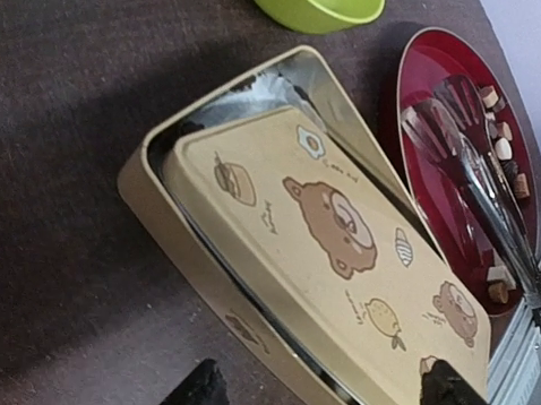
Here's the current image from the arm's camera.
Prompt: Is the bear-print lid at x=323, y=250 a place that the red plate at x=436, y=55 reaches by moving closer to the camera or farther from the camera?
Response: closer

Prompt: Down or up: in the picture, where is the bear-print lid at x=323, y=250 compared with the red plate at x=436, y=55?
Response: down

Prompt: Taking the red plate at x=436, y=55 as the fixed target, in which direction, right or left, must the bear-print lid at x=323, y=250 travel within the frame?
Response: right

